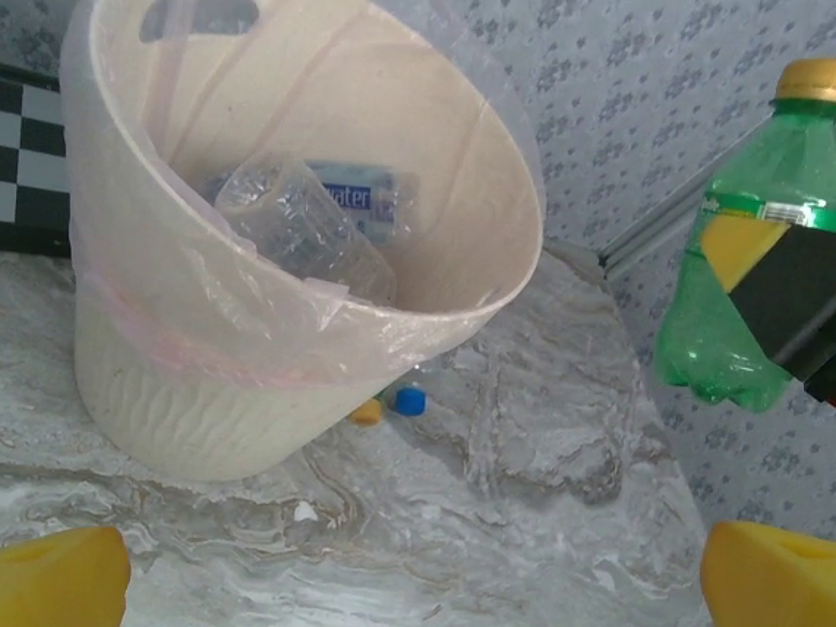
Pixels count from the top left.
- Relative to the gripper in the camera image, which side does the bottle at (788, 175) leave unoccupied, left or right?
- left
- If the gripper visits the bottle at (788, 175) and then comes home, is the outward part of the trip rightward as seen from the wrist camera?
- yes
